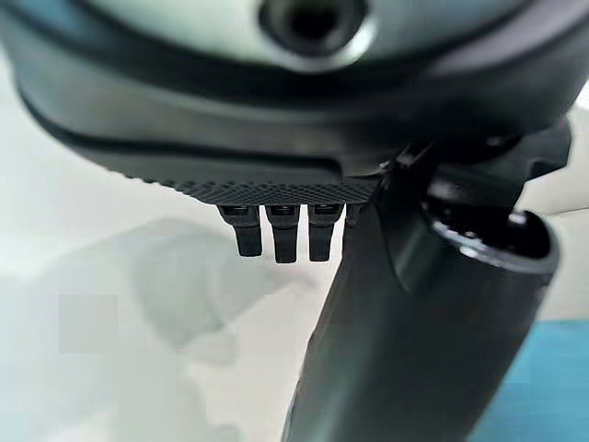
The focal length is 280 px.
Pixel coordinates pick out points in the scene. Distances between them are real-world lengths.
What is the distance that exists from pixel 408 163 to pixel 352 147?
0.01m

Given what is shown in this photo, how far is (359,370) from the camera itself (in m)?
0.07

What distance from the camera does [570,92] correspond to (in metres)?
0.05

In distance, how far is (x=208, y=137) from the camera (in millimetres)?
59

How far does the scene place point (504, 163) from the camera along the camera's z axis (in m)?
0.06

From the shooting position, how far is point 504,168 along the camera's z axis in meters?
0.06

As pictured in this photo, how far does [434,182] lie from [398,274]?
2.1 cm

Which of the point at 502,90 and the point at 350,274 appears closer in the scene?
the point at 502,90

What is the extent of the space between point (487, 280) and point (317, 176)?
4.4 centimetres

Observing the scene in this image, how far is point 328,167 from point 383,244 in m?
0.02

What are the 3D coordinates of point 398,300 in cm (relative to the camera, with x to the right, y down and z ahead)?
(2.0, 1.5, 6.1)

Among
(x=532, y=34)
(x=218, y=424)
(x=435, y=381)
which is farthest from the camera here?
(x=218, y=424)

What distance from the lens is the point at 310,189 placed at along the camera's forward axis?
0.275ft

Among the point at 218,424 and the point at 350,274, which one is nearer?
the point at 350,274

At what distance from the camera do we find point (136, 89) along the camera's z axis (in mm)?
49

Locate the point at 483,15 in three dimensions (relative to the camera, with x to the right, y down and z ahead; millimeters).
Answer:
(26, -32, 41)

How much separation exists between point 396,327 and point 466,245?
0.02 m

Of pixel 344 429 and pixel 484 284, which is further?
pixel 344 429

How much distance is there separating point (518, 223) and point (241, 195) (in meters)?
0.07

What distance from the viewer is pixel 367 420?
73 millimetres

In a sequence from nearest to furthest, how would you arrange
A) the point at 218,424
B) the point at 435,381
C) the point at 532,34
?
the point at 532,34 → the point at 435,381 → the point at 218,424

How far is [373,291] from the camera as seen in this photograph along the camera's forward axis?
66mm

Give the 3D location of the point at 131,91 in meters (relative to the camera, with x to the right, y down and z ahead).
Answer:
(-0.031, -0.025, 0.050)
